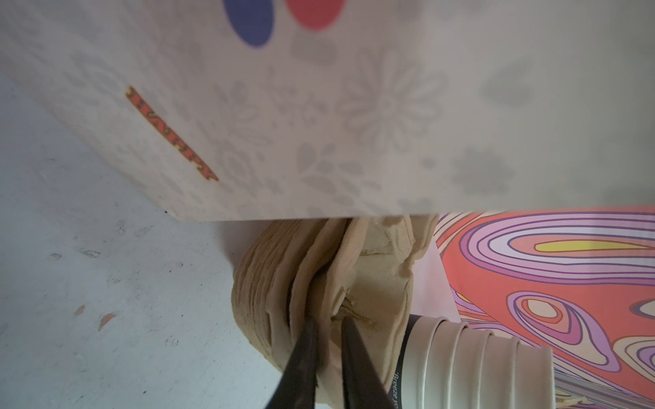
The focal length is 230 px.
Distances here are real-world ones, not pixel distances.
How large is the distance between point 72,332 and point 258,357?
117mm

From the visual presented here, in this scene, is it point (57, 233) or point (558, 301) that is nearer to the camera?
point (57, 233)

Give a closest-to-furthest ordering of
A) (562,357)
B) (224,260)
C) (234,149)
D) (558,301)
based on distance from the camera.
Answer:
(234,149) < (224,260) < (558,301) < (562,357)

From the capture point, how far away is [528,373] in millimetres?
137

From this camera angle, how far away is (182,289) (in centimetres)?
15.0

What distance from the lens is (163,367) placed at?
141 mm

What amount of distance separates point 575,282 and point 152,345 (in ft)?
2.308

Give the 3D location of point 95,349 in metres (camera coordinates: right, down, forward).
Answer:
(-0.122, 0.073, 0.120)

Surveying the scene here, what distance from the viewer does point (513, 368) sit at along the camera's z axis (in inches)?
5.53

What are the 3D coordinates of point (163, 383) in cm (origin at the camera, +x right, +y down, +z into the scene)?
(-10.1, 10.5, 14.0)

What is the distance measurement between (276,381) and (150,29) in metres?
0.235

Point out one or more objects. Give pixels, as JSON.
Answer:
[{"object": "pulp carrier", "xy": [372, 276]}]

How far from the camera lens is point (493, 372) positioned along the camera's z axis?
0.474 feet

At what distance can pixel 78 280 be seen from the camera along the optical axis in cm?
11.7

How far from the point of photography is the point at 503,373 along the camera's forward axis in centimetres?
14.1

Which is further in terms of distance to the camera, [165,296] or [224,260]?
[224,260]

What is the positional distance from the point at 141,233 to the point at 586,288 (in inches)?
28.87

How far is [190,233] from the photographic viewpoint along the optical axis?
155 mm
